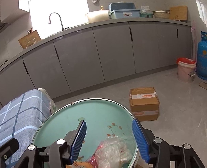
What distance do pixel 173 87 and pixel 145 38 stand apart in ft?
2.18

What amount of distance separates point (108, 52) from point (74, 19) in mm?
857

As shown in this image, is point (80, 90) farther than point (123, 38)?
Yes

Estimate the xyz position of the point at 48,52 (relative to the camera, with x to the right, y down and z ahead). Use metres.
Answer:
(-0.580, -0.350, 0.969)

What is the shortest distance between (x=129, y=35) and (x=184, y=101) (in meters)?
0.90

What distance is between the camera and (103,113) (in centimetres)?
24.9

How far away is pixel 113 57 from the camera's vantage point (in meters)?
1.14

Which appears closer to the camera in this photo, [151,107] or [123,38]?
[151,107]

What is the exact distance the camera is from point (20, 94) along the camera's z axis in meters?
1.05

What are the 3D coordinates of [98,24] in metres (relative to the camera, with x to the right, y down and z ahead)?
(-0.056, -0.621, 0.950)

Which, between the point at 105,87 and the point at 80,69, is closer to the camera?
the point at 80,69

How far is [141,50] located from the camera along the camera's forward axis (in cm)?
116.7

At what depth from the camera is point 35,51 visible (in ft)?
3.03

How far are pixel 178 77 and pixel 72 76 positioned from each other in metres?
1.32

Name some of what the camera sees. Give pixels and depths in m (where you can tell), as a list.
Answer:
- pink bucket [186, 69]: 0.913 m
- blue gas cylinder [205, 57]
- mint-green basin [102, 113]: 0.250 m
- crumpled clear plastic bag [113, 158]
- orange snack wrapper [82, 167]: 0.204 m
- cardboard box [144, 103]: 0.654 m

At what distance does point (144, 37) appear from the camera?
110.0 cm

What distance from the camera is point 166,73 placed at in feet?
4.27

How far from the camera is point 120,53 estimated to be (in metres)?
1.14
